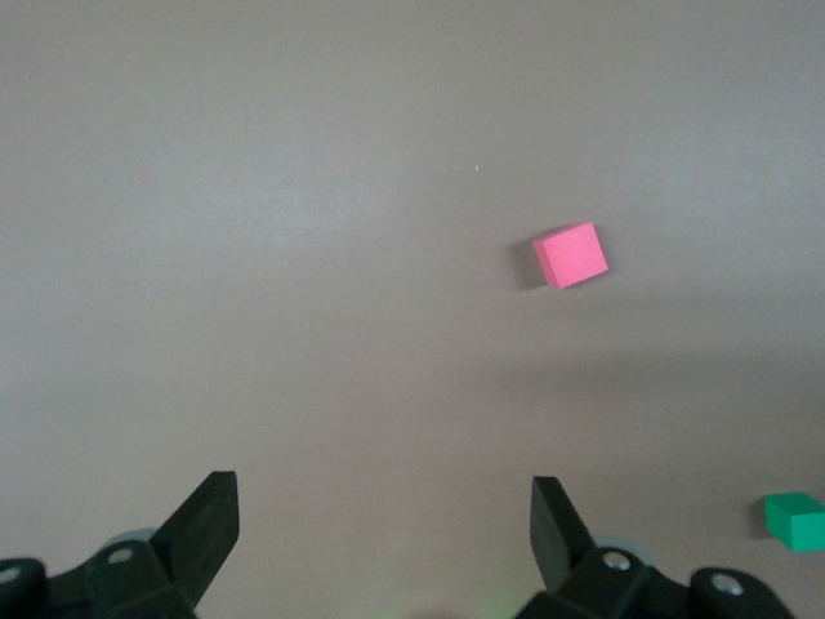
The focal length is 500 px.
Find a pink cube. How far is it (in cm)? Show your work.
Position in the image: (571, 257)
Opposite edges: (562, 230), (581, 281)
Span in the image = sqrt((581 - 562)^2 + (281 - 230)^2) = 54 px
Actual span ≈ 6.2 cm
Distance from the camera = focal length * actual span / span in the image = 500 * 6.2 / 54 = 57.4 cm
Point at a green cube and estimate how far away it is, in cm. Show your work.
Position in the image: (794, 516)
Opposite edges: (794, 493), (794, 551)
Span in the image = 551 - 493 = 58 px
Actual span ≈ 7.2 cm
Distance from the camera = focal length * actual span / span in the image = 500 * 7.2 / 58 = 62.1 cm
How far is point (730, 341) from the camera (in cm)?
63.2
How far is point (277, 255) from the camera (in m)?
0.64
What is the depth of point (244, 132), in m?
0.62
